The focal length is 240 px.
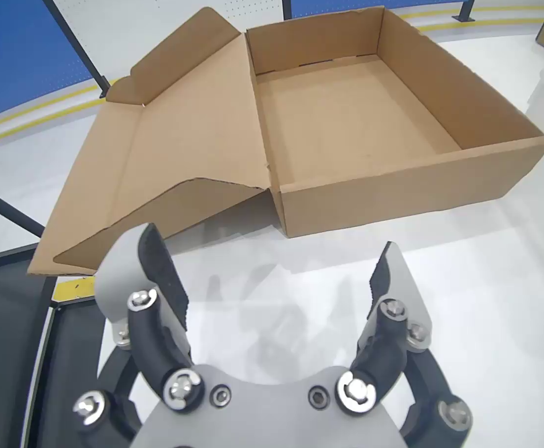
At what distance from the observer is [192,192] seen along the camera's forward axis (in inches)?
6.28

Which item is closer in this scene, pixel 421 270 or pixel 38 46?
pixel 421 270

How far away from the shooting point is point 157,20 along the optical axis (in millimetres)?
1394

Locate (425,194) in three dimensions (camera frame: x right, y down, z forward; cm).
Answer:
(12.8, -2.5, 20.0)

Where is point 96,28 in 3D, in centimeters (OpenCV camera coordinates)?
(-108.2, -121.2, 133.3)

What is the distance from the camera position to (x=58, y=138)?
1289mm

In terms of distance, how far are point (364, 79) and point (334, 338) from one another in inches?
14.29

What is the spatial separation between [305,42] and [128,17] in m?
1.66

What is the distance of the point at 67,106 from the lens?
1.49 m

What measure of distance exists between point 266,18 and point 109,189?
5.865ft

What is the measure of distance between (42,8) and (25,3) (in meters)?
0.10

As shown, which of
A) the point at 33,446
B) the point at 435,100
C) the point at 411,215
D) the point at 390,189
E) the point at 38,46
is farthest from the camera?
the point at 38,46

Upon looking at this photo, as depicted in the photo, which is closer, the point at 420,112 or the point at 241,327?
the point at 241,327

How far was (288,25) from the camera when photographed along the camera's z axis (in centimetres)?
35.0

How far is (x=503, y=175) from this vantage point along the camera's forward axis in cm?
19.1

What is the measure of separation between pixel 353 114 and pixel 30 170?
164.4 centimetres

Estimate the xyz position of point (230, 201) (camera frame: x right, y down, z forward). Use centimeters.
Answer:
(-3.1, -1.7, 17.6)

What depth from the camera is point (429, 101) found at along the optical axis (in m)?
0.30

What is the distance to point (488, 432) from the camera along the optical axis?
135mm

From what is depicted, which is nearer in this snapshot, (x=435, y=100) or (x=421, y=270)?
(x=421, y=270)

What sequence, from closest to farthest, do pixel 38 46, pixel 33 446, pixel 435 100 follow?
pixel 435 100 < pixel 33 446 < pixel 38 46

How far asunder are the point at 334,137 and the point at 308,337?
23.4cm

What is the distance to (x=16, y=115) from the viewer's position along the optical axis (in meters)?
1.56
